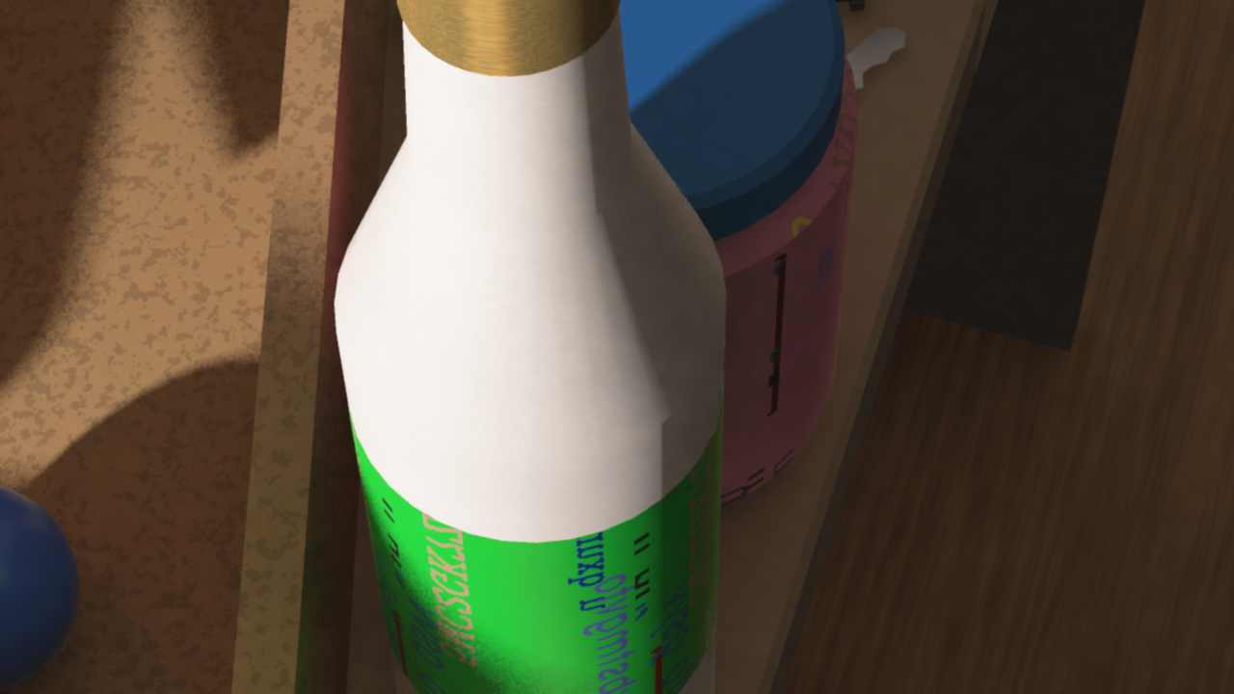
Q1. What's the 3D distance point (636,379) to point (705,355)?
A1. They're about 16 millimeters apart.

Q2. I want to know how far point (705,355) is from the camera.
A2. Depth: 468 millimeters.

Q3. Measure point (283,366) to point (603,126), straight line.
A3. It's about 138 millimeters.

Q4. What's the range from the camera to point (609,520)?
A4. 479 millimeters, roughly.

